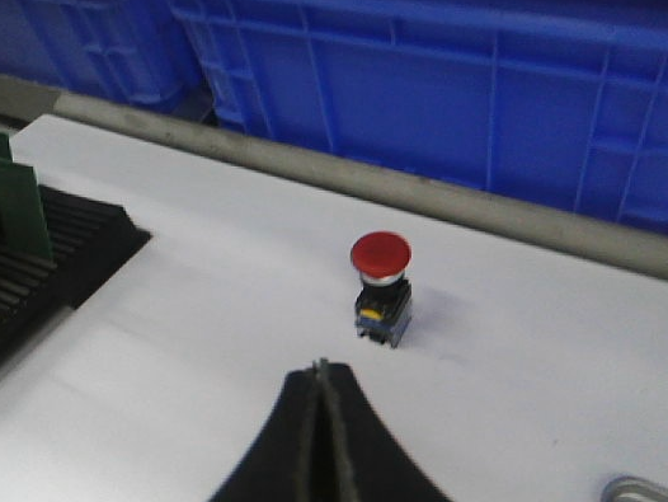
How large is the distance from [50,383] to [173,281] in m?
0.12

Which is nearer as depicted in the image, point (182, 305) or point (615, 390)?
point (615, 390)

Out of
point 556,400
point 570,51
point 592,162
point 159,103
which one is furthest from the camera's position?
point 159,103

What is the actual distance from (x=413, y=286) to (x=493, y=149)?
0.12 metres

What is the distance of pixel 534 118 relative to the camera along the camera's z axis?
424 millimetres

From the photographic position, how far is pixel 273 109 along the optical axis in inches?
21.35

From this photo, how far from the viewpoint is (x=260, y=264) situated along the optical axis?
51.1cm

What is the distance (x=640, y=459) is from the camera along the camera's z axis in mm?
367

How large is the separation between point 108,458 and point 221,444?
0.07m

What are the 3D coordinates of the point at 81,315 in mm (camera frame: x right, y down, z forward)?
(-200, 51, 490)

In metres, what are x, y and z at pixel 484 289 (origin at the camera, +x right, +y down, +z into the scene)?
(0.111, 0.028, 0.469)

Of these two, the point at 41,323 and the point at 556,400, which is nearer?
the point at 556,400

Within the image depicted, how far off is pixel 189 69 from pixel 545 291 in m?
0.41

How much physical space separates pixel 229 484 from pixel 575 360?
38.4cm

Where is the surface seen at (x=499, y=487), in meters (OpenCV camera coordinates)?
(0.094, 0.134, 0.363)

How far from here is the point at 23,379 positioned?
1.481 ft

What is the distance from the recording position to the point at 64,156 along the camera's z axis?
25.65 inches

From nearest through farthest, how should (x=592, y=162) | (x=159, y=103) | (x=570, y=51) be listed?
(x=570, y=51)
(x=592, y=162)
(x=159, y=103)

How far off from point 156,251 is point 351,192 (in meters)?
0.18

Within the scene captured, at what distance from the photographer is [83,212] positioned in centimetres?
52.7

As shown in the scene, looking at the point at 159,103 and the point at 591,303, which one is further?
the point at 159,103

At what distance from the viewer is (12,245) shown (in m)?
0.51

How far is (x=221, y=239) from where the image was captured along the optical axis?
21.13 inches
